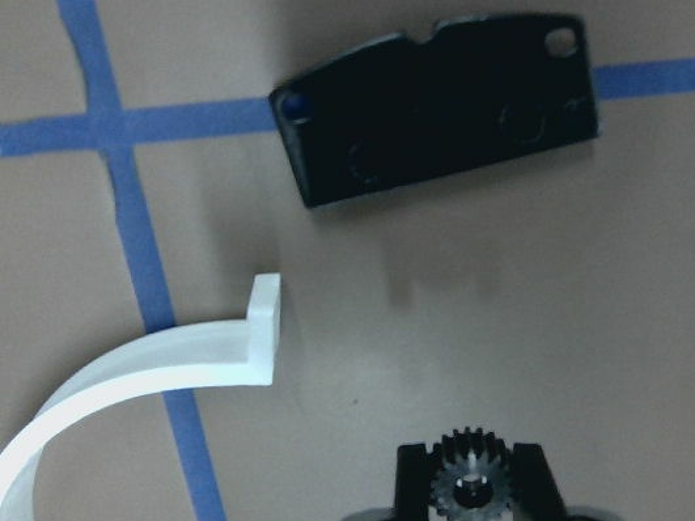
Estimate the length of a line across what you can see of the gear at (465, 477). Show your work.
True size ≈ 1.7 cm
Edges: (435, 477), (509, 477)
Size in pixels = 509 - 435 = 74 px
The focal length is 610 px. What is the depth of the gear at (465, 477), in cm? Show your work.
Depth = focal length * true size / size in pixels = 610 * 1.7 / 74 = 14.0 cm
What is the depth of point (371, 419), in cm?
21.0
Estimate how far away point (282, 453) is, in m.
0.211
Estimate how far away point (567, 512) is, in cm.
12.0
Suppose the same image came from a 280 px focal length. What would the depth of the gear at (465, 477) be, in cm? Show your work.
Depth = focal length * true size / size in pixels = 280 * 1.7 / 74 = 6.4 cm
